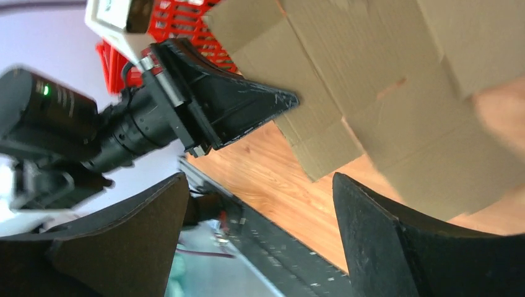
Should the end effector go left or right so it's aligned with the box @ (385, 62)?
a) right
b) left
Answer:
a
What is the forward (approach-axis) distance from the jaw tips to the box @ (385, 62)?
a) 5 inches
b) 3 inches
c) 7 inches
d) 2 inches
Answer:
a
